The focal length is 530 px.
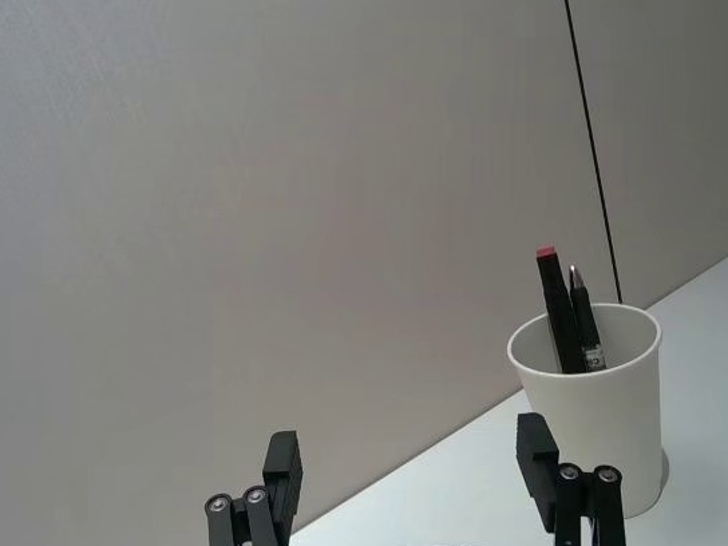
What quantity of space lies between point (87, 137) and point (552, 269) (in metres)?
0.291

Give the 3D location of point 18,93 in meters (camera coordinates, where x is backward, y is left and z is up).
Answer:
(-0.288, 0.186, 0.097)

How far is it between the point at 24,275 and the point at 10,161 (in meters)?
0.063

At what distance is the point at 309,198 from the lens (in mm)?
365

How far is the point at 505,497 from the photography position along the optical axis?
375 millimetres

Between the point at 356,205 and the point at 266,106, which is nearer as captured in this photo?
the point at 266,106

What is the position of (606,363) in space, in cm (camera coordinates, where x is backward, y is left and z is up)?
(-33.4, -15.7, -5.8)

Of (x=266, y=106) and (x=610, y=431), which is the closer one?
(x=610, y=431)

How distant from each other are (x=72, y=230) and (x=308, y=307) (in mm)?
154

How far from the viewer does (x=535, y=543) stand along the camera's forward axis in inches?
13.17

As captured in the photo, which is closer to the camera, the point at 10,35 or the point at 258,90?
the point at 10,35

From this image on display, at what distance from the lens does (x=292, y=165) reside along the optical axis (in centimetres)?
35.6

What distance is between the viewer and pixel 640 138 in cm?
48.4

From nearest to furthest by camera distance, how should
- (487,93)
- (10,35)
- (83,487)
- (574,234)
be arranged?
1. (10,35)
2. (83,487)
3. (487,93)
4. (574,234)

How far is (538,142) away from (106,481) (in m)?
0.401

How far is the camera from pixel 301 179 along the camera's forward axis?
360 millimetres

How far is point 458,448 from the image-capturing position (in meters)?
0.435

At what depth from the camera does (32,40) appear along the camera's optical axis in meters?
0.287

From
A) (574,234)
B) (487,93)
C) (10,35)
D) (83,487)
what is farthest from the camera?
(574,234)

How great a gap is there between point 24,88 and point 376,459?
1.124ft

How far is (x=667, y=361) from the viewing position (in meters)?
0.444

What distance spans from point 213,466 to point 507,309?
262mm

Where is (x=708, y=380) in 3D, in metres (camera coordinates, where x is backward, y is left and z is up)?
(-0.410, -0.277, -0.087)
